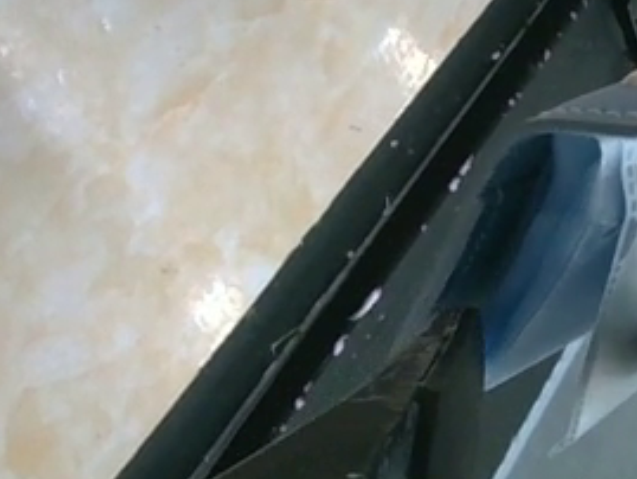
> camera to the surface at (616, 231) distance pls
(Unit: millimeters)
117
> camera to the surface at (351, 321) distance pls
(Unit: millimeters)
364
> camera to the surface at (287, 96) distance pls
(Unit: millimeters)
327
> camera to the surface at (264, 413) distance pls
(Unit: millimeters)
345
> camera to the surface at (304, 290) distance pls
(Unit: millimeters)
349
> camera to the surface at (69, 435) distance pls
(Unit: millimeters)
296
